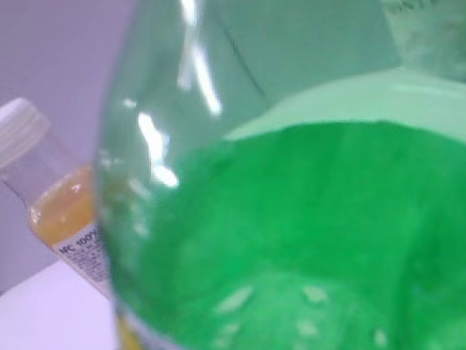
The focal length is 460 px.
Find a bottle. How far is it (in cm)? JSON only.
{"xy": [42, 173], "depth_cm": 24.1}
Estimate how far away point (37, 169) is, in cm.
24.0
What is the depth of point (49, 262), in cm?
51.0
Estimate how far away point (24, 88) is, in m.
0.428
